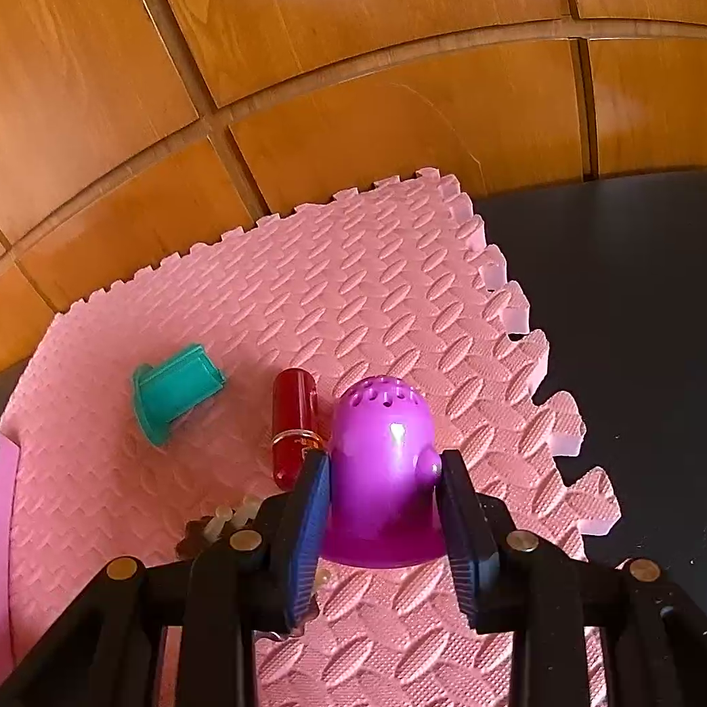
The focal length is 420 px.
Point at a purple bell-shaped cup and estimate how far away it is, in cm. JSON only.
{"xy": [384, 474], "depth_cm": 10.8}
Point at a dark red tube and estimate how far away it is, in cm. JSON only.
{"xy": [294, 426], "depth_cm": 20.6}
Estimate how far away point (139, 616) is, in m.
0.055
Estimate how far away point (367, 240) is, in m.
0.348
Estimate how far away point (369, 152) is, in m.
0.404
